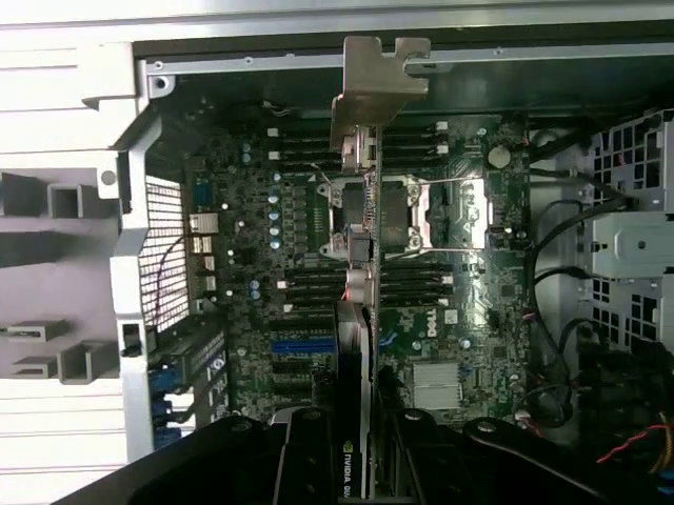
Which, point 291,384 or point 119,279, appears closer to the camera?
point 119,279

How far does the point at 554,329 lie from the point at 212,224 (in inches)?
13.22

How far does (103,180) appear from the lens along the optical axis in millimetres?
247

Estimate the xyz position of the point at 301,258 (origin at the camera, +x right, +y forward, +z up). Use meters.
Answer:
(-0.032, 0.385, -0.001)

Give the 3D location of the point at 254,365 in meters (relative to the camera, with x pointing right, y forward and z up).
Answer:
(-0.078, 0.395, -0.103)

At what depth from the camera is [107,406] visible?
0.419 metres

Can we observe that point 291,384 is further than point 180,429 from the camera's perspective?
Yes

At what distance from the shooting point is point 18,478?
16.71 inches

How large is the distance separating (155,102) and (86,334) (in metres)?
0.279

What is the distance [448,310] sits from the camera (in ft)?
1.270

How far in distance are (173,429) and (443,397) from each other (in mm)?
238

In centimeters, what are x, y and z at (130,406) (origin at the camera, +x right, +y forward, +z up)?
(-12.1, 24.2, -8.8)

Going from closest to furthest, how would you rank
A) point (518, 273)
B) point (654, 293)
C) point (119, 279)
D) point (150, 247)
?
point (119, 279) < point (150, 247) < point (654, 293) < point (518, 273)

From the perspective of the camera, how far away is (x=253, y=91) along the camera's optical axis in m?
0.282

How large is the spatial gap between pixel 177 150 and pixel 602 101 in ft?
1.136

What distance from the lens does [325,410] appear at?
111 millimetres

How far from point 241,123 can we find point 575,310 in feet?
1.194

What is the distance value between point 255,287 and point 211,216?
7.6cm

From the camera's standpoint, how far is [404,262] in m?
0.383

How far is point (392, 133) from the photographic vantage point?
0.372 metres

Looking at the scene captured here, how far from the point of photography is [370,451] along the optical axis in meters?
0.135

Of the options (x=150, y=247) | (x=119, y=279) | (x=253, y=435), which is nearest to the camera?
(x=253, y=435)

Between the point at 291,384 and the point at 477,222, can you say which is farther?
the point at 291,384
